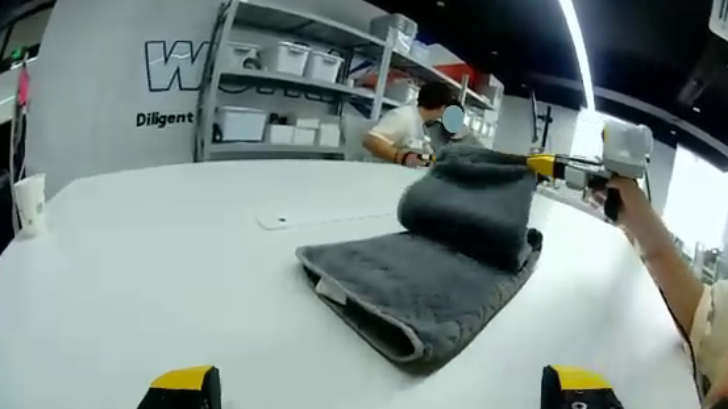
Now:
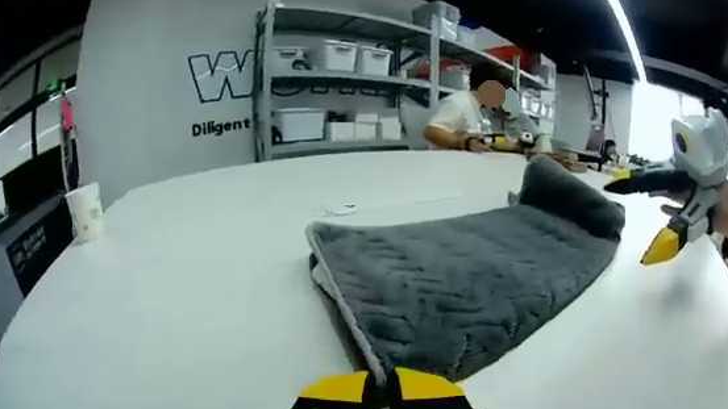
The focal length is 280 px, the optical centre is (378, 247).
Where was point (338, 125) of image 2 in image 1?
[279, 128]
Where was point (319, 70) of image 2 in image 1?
[269, 71]
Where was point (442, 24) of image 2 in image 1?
[398, 37]
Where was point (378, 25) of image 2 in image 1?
[334, 31]
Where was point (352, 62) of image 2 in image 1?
[302, 66]
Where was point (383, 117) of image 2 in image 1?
[324, 124]
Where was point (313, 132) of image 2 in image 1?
[253, 133]
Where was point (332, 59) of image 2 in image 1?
[283, 61]
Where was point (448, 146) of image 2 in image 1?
[386, 159]
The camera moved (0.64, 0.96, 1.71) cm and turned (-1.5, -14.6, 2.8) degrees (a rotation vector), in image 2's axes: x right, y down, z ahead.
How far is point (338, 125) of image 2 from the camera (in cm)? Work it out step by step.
Match in image 1: (279, 128)
Lens distortion: too large to triangulate
Depth by eye ~ 225.4 cm
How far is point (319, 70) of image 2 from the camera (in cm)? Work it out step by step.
Match in image 1: (269, 71)
Lens distortion: too large to triangulate
Depth by eye ~ 171.3 cm
